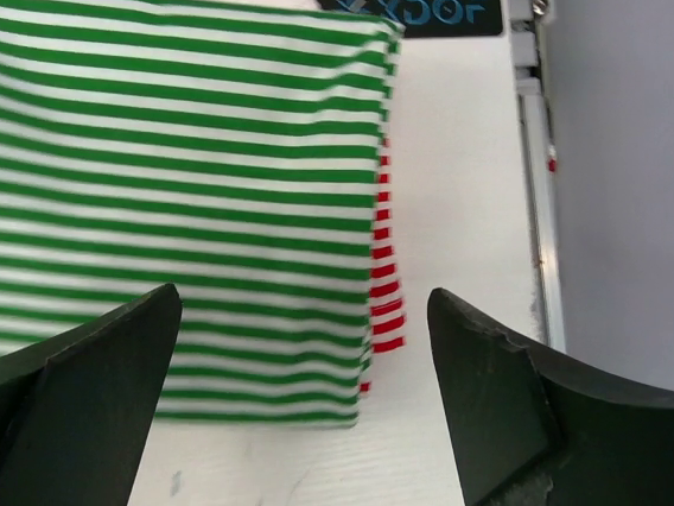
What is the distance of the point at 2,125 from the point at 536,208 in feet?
0.953

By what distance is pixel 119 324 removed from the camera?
10.5 cm

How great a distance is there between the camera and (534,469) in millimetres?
78

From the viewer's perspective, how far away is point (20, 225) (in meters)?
0.225

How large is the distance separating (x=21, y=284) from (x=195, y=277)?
0.086 metres

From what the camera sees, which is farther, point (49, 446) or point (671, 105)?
point (671, 105)

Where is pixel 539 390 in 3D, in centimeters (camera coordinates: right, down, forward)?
(3.3, 2.2, 7.6)

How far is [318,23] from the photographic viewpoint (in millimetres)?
238

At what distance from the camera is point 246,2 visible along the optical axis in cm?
24.9

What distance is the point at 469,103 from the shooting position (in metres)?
0.266

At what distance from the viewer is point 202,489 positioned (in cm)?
24.3

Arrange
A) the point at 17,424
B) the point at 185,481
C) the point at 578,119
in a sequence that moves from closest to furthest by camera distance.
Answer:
the point at 17,424, the point at 185,481, the point at 578,119

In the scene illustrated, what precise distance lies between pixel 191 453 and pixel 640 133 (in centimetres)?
28.3

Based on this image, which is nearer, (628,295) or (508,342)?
(508,342)

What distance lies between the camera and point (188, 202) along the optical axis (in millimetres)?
232

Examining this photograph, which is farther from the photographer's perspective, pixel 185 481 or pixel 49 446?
pixel 185 481

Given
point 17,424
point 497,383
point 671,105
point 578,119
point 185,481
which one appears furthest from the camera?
point 578,119

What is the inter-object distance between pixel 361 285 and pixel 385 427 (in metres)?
0.084

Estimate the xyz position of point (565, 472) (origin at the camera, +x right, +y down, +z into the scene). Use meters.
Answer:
(0.033, 0.032, 0.068)

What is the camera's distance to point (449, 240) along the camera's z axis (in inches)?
10.33

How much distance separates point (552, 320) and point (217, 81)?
23.0 cm

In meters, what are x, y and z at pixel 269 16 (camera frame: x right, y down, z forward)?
(-0.035, -0.122, 0.236)

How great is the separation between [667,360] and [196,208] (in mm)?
242
